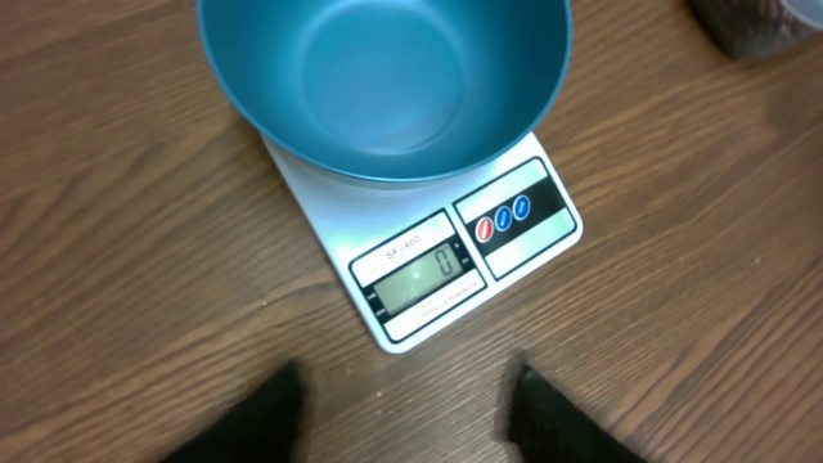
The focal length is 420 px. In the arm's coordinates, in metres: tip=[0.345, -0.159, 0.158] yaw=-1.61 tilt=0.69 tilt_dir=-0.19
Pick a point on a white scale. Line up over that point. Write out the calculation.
White scale: at (432, 243)
Where the gripper would land: (378, 347)
Gap right in the image ≈ 0.031 m
Gap up in the image ≈ 0.060 m
Image right, in the arm's axes = (cos(yaw), sin(yaw)) = (cos(-1.61), sin(-1.61)) = (-0.039, -0.999)
Image up, in the arm's axes = (-sin(yaw), cos(yaw)) = (0.999, -0.039)
Move = gap right × image right + gap up × image up = 0.031 × (-0.039, -0.999) + 0.060 × (0.999, -0.039) = (0.059, -0.033) m
Goal = tip + move = (0.345, -0.159) + (0.059, -0.033) = (0.404, -0.192) m
Distance to move = √(0.059² + (-0.033)²) = 0.068 m
Lined up before the move (within 0.02 m)? 0.068 ≥ 0.02, so no
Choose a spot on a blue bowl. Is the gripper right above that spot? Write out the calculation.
Blue bowl: at (399, 89)
Where the gripper would land: (378, 347)
Gap right in the image ≈ 0.007 m
Gap up in the image ≈ 0.147 m
Image right, in the arm's axes = (cos(yaw), sin(yaw)) = (cos(-1.61), sin(-1.61)) = (-0.039, -0.999)
Image up, in the arm's axes = (-sin(yaw), cos(yaw)) = (0.999, -0.039)
Move = gap right × image right + gap up × image up = 0.007 × (-0.039, -0.999) + 0.147 × (0.999, -0.039) = (0.147, -0.013) m
Goal = tip + move = (0.345, -0.159) + (0.147, -0.013) = (0.492, -0.172) m
Distance to move = √(0.147² + (-0.013)²) = 0.148 m
Lined up (within 0.02 m)? 0.148 ≥ 0.02, so no
